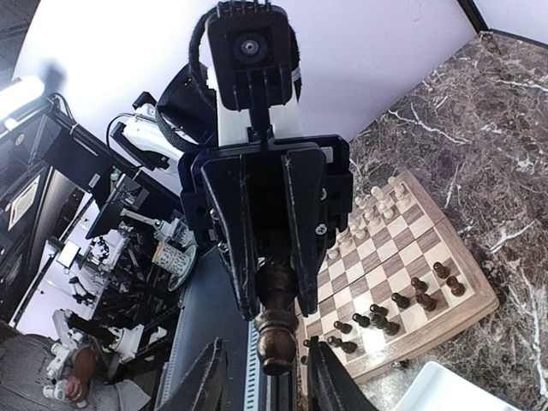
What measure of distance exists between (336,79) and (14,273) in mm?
2909

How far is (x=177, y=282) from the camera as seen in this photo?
0.98 metres

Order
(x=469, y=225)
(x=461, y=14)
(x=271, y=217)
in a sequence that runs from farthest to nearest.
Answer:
(x=461, y=14) > (x=469, y=225) > (x=271, y=217)

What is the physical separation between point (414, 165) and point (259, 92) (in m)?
0.45

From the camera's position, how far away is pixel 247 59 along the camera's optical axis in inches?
4.76

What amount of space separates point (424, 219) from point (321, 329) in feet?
0.73

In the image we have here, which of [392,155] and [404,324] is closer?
[404,324]

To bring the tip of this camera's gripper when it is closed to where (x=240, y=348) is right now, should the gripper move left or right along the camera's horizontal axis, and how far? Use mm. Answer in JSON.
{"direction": "left", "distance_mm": 55}

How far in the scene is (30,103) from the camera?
59.2cm

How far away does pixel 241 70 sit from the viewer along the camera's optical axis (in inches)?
4.92

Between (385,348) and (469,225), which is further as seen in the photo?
(469,225)

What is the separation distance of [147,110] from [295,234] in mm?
385

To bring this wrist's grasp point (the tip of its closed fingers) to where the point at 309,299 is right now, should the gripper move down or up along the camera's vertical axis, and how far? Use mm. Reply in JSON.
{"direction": "up", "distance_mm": 18}

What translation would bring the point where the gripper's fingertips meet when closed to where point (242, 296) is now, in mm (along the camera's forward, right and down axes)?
(8, -9, -20)

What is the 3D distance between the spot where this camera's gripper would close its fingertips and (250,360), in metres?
0.49

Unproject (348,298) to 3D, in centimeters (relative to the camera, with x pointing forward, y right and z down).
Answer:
(41.0, 12.3, 13.7)

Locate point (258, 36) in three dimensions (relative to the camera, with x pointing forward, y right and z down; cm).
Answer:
(11.3, -0.4, -7.4)

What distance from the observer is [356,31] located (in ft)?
1.98

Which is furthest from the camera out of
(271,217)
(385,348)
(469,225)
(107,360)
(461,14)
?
(107,360)

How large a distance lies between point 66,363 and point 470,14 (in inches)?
64.56

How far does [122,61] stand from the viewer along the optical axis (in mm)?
645

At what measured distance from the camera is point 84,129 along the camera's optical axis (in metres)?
0.76

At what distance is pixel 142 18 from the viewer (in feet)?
1.90

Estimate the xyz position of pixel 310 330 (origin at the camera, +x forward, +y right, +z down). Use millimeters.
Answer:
(430, 69, 194)

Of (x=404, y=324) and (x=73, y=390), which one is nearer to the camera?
(x=404, y=324)

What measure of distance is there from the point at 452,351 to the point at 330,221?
25.0 cm

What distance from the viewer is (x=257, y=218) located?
0.17 metres
